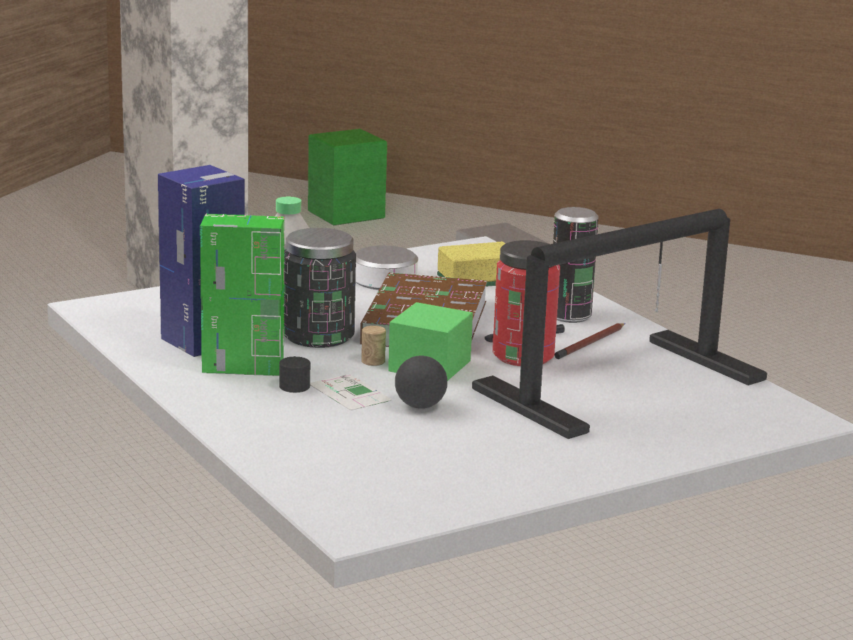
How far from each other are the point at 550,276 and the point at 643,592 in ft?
4.474

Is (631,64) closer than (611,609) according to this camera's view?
No

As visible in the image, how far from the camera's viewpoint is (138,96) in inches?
174.34

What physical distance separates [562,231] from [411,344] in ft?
0.892

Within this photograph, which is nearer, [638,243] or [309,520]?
[309,520]

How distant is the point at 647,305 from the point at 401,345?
108.69 inches

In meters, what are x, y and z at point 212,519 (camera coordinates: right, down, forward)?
(-0.414, 0.387, 3.417)

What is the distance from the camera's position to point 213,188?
6.414ft

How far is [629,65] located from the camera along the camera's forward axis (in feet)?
16.849

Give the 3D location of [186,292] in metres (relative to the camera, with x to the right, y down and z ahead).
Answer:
(-0.271, -0.031, 1.989)

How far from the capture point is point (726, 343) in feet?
14.487

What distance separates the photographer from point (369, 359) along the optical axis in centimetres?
199.7

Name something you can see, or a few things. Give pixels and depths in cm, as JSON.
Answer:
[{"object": "jar", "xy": [319, 287], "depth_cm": 201.5}, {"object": "card", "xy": [350, 392], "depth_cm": 192.4}]

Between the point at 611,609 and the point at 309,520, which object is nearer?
the point at 309,520

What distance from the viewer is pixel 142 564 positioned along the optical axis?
127.51 inches

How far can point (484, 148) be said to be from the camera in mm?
5394

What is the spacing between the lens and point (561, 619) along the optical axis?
122.10 inches

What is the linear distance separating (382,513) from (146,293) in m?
0.664
